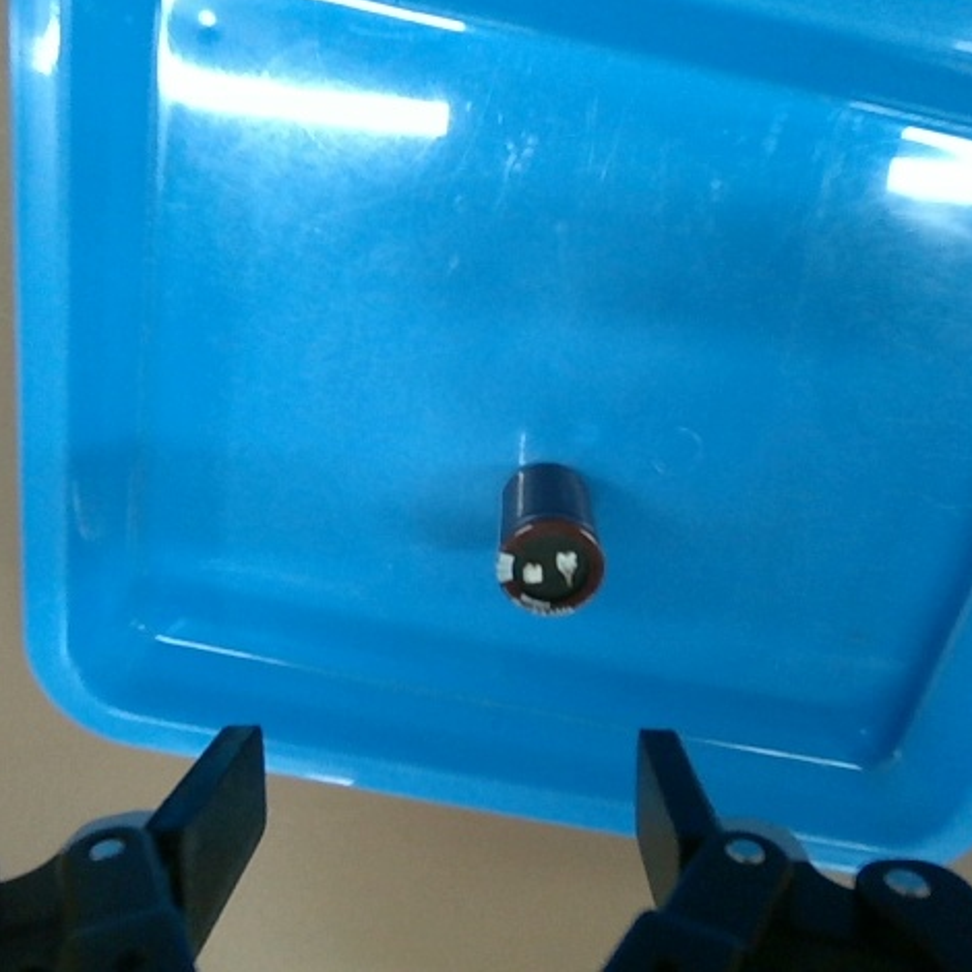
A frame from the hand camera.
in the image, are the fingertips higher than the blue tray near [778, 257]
No.
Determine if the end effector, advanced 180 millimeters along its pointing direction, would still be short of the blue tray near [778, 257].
No.
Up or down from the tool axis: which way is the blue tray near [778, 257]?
Up.
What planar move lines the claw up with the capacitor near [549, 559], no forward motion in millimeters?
Right: 24 millimeters; up: 36 millimeters.
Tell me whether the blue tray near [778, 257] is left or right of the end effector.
Right.
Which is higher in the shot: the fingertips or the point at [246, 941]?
The fingertips.
